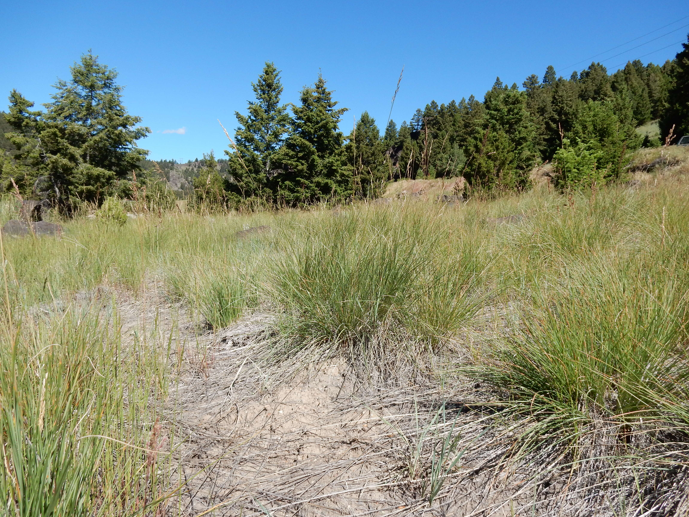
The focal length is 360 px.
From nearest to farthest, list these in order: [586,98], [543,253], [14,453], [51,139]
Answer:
[14,453] → [543,253] → [51,139] → [586,98]

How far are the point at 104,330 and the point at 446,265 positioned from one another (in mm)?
1853

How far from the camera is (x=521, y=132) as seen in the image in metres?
22.6

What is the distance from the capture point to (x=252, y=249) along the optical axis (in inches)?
143

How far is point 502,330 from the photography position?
1.84 m

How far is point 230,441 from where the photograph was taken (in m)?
1.50

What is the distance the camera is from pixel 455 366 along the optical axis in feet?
5.90

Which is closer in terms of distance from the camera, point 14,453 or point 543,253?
point 14,453

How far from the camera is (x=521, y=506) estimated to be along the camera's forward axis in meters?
1.12

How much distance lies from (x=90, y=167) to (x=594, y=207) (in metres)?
23.3

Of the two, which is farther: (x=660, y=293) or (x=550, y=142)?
(x=550, y=142)

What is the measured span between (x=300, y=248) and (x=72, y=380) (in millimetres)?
1563

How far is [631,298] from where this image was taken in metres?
1.42

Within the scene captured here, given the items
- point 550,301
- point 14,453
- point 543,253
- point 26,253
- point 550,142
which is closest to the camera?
point 14,453

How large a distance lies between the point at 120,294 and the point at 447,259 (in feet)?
9.52

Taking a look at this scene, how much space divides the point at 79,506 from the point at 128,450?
0.77 feet

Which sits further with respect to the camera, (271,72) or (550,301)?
(271,72)

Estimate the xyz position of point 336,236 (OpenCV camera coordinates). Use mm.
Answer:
(-61, -157, 2576)

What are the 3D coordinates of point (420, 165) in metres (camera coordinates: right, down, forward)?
(0.70, -0.85, 3.25)

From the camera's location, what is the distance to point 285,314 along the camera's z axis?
2262 millimetres

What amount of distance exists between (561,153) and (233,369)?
7.94m

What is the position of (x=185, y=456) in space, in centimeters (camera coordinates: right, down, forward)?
(-62, 77, 138)

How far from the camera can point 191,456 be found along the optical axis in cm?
139
